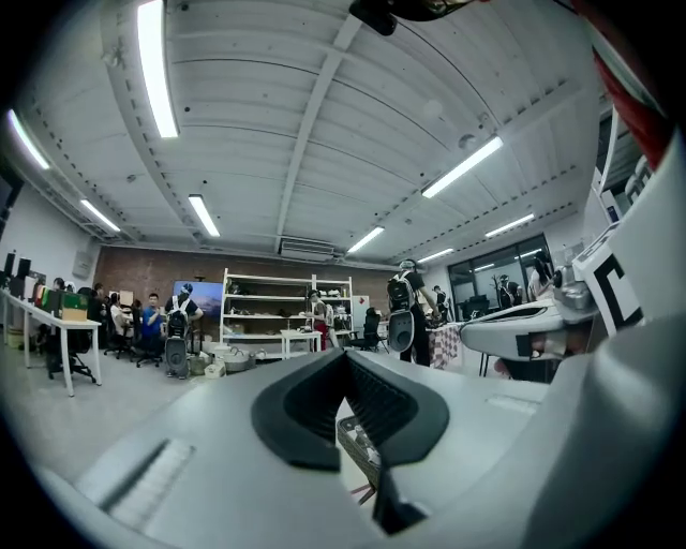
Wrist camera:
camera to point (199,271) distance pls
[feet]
~10.7 ft
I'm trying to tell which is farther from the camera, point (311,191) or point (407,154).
point (311,191)
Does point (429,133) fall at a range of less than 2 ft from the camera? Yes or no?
no
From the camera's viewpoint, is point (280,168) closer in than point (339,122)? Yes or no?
no
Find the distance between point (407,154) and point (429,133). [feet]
~1.3 ft
